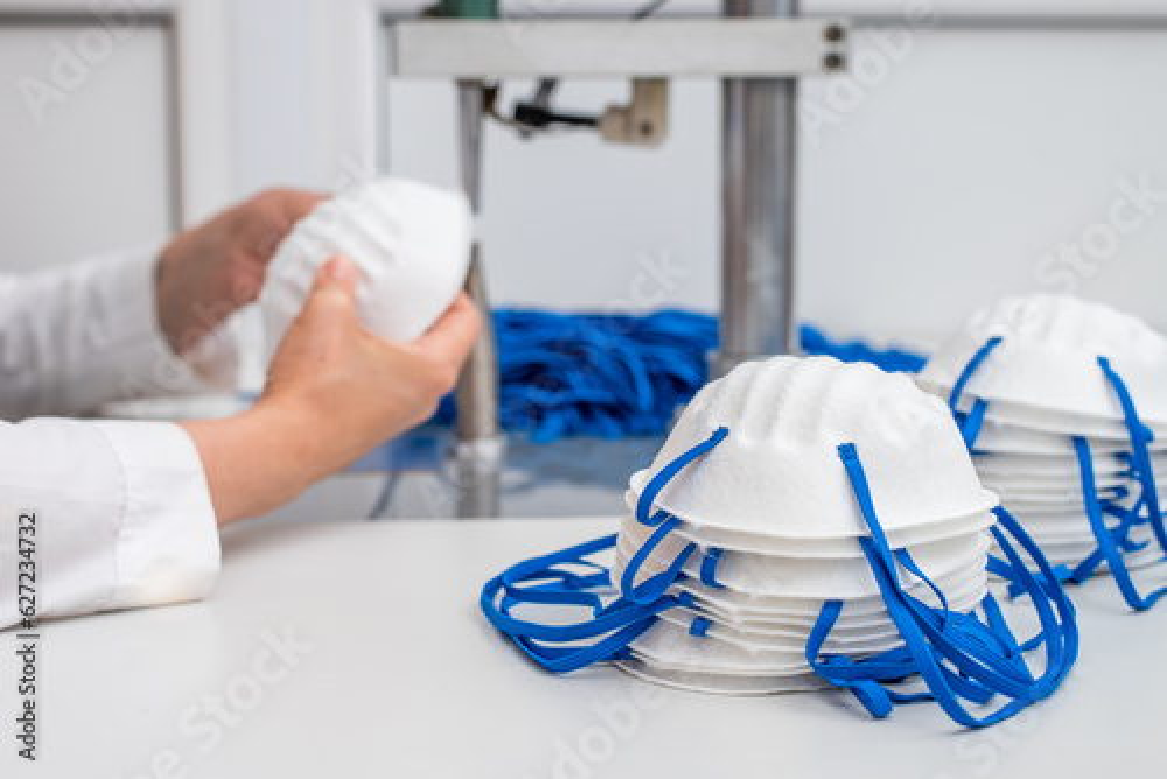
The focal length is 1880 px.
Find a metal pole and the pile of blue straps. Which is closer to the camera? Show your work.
Metal pole: at (481, 362), depth ≈ 112.4 cm
Pile of blue straps: at (617, 369), depth ≈ 130.2 cm
Comparison: 112.4 < 130.2
Closer: metal pole
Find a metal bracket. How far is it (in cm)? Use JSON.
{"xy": [619, 47], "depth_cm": 102.6}
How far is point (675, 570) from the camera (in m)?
0.741
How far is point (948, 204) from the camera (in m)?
1.753
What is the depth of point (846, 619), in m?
0.732
